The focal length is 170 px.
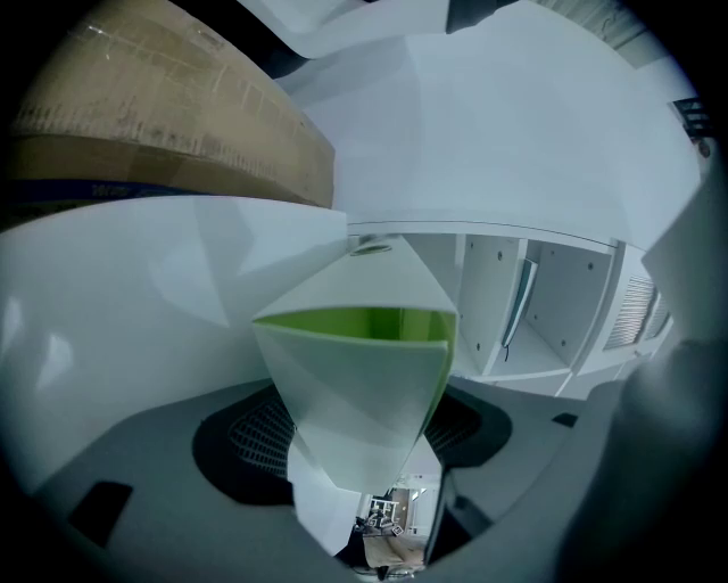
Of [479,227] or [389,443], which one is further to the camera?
[479,227]

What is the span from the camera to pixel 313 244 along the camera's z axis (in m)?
0.149

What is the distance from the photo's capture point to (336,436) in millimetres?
67

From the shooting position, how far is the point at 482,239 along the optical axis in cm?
29.5

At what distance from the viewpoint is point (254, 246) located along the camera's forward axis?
8.4 cm

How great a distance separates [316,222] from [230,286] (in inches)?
4.07

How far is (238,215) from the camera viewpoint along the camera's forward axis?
0.231 ft

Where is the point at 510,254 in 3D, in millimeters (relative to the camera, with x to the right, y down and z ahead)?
(221, -56, 205)

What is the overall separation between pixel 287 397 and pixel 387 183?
0.468 meters

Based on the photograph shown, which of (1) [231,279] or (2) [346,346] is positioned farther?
(1) [231,279]

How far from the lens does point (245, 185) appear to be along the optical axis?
0.537ft

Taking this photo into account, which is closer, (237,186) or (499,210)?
(237,186)

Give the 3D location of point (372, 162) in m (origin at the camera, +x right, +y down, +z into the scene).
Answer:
(0.029, -0.334, 0.380)

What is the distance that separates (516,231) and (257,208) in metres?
0.279

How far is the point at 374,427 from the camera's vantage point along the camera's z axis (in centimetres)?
5.9

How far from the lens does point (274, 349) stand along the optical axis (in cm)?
4.9

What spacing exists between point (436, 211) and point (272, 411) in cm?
24.9

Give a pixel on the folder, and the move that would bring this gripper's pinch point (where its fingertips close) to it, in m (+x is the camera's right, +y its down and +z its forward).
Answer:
[352, 388], offset (-0.011, -0.023, -0.060)
